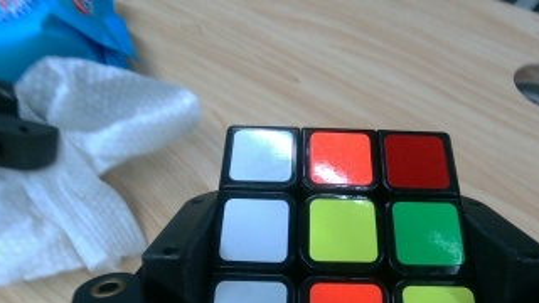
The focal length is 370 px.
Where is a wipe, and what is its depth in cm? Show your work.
Position in the image: (41, 223)
Edges: (25, 278), (112, 68)
Size in the image = √((112 - 25)² + (278 - 68)²) = 227 px
Real size ≈ 10.4 cm
Depth = focal length × real size / size in the image = 370 × 10.4 / 227 = 17.0 cm
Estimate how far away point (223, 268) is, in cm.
8.0
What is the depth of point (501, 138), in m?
0.22
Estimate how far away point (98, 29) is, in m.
0.21
